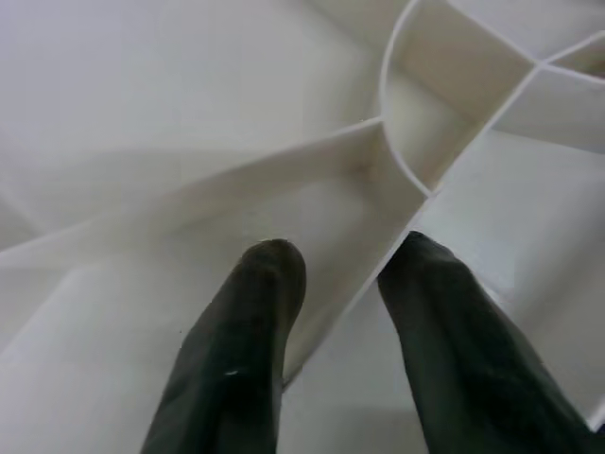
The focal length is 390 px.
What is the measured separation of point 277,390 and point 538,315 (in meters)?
0.08

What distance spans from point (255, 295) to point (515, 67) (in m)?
0.09

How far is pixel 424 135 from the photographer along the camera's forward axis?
0.12 metres

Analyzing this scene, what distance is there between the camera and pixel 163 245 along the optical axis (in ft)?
0.37

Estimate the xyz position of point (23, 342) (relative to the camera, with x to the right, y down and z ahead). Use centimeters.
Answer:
(-8.3, 3.4, 11.2)

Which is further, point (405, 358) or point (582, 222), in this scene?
point (582, 222)

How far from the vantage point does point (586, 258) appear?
0.354ft

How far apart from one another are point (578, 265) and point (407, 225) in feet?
0.17

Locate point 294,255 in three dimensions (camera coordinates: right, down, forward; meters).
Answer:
(-0.003, 0.007, 0.089)

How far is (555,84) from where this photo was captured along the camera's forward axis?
0.322 ft

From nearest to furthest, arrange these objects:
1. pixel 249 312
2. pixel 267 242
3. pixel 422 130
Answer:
pixel 249 312
pixel 267 242
pixel 422 130

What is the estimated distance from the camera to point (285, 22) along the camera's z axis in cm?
13.7

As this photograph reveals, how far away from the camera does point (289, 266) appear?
84mm

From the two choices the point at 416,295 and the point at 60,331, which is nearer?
the point at 416,295

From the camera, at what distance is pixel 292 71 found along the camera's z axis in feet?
0.42

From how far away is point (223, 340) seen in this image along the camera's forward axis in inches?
2.36

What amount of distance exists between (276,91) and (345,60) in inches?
0.99

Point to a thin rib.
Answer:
[369,275]
